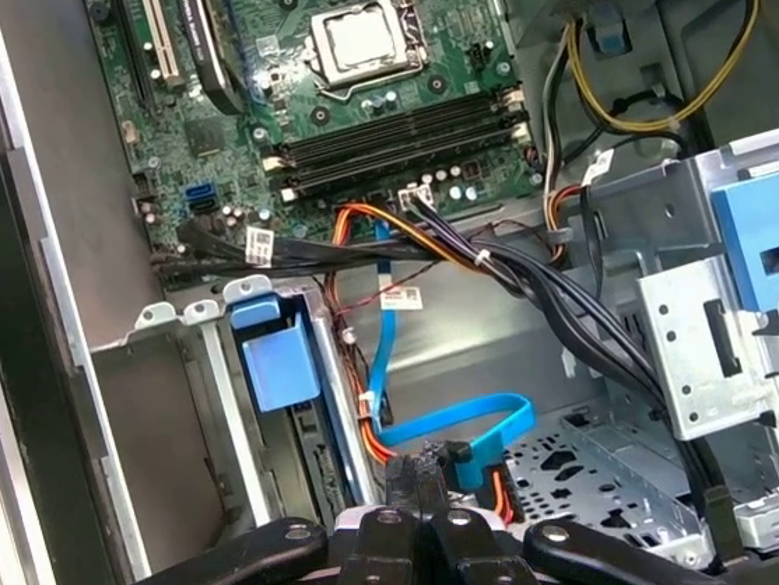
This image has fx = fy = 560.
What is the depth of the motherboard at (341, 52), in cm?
34.8
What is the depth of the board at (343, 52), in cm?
34.8
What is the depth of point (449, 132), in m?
0.34
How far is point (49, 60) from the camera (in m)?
0.28
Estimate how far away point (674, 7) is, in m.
0.34
